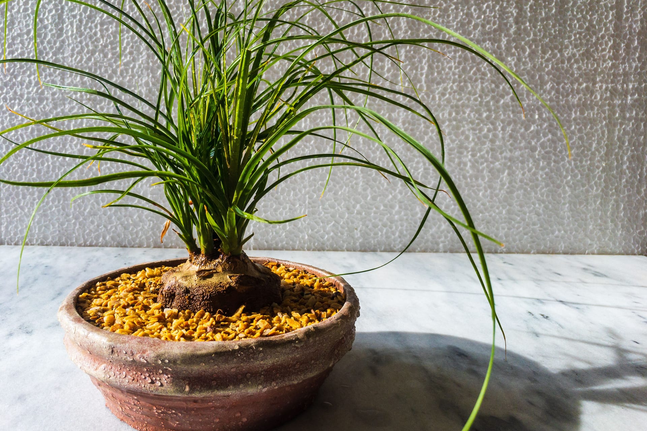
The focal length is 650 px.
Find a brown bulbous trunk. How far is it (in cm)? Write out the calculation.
Pixel: (219, 285)
Edges: (160, 289), (280, 284)
Apparent size = √((280 - 160)² + (289 - 284)²) = 120 px
Actual size ≈ 8.6 cm
Depth = focal length × actual size / apparent size = 650 × 8.6 / 120 = 46.6 cm
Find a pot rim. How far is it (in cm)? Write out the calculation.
Pixel: (200, 347)
Edges: (60, 321), (358, 311)
Apparent size = √((358 - 60)² + (321 - 311)²) = 298 px
Actual size ≈ 18.6 cm
Depth = focal length × actual size / apparent size = 650 × 18.6 / 298 = 40.6 cm
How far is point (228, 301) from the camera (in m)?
0.454
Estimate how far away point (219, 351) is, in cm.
38.3
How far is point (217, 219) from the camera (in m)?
0.455
